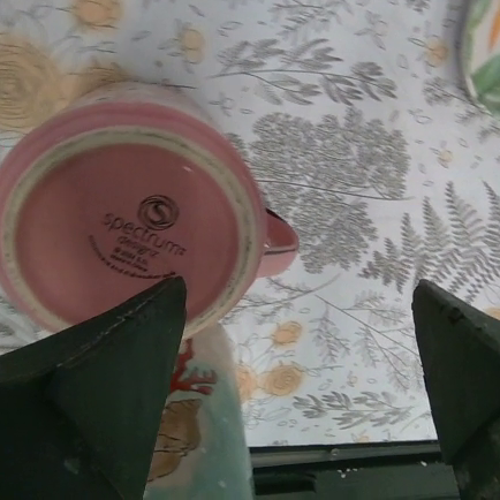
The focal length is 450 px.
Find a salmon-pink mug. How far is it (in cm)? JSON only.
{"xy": [127, 194], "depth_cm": 13.5}
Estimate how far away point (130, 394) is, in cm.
10.1
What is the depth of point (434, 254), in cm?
32.5
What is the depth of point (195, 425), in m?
0.196
